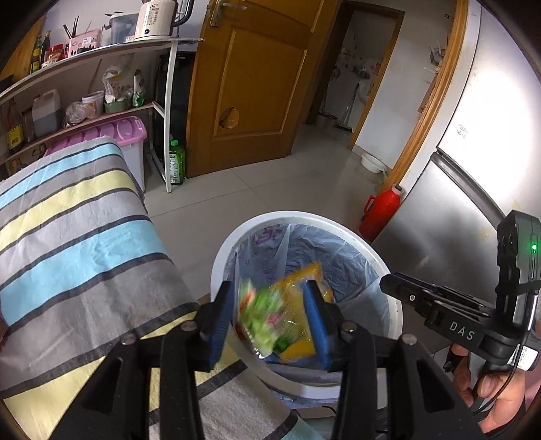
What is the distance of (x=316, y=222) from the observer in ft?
0.99

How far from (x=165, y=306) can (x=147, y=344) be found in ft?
0.20

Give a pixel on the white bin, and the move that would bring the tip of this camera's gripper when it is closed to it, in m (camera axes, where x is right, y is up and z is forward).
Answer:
(287, 217), offset (0.029, 0.056, 0.160)

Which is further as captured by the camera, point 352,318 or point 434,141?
point 434,141

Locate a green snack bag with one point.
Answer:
(260, 315)

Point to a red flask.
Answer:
[382, 210]

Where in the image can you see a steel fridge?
(473, 169)

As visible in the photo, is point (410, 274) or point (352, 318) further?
point (410, 274)

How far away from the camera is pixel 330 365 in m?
0.06

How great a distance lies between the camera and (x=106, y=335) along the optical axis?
0.307ft

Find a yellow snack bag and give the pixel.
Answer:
(306, 278)

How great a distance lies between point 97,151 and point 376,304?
0.48m

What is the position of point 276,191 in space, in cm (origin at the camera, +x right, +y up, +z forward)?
(5.3, 23.0, 117.3)

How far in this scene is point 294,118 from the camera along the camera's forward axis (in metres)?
1.26

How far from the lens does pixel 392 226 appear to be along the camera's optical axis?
52.9 centimetres

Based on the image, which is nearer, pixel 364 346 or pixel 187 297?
pixel 364 346

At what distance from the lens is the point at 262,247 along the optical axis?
0.30m

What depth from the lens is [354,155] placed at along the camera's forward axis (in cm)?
210.9

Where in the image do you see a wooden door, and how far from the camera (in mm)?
[257,85], 897 mm

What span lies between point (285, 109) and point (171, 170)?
78.8 centimetres

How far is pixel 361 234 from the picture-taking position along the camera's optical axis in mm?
1048

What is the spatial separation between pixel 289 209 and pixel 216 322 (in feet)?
3.37

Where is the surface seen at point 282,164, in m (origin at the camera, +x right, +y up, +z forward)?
(0.104, 0.484, 1.429)
